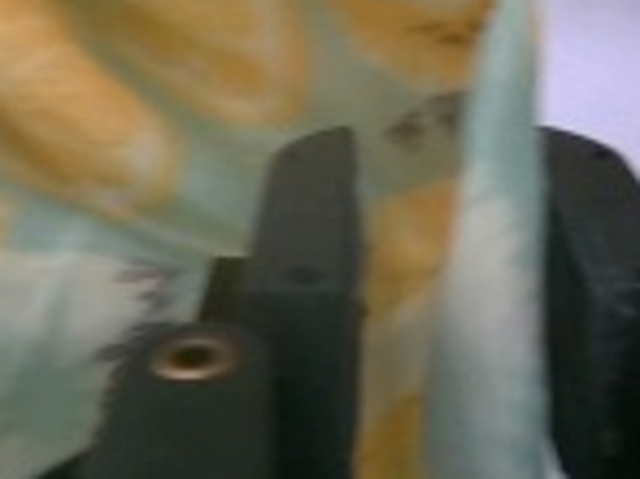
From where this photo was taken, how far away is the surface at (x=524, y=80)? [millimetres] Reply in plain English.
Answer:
Around 102 millimetres.
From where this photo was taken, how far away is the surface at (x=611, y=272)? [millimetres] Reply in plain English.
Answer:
Around 78 millimetres.
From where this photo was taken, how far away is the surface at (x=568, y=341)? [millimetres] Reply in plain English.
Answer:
Around 83 millimetres.
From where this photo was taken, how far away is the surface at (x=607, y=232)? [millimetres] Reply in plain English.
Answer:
Around 84 millimetres.
